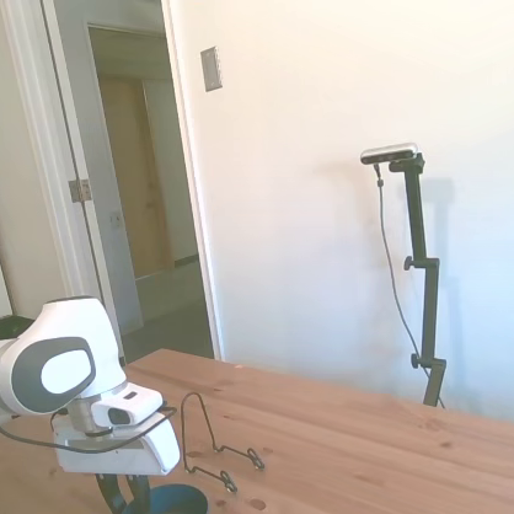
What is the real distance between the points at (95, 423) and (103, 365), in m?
0.076
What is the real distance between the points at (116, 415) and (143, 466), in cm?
8.3
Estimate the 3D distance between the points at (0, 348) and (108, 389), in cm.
14.6
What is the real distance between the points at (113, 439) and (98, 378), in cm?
9.4
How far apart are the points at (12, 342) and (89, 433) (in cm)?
16.9
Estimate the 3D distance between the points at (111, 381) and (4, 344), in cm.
14.1
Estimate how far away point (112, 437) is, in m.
0.666
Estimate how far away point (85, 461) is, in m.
0.697
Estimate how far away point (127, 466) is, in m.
0.662
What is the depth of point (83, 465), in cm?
70.1
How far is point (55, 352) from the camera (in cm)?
56.7
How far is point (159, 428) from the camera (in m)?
0.640
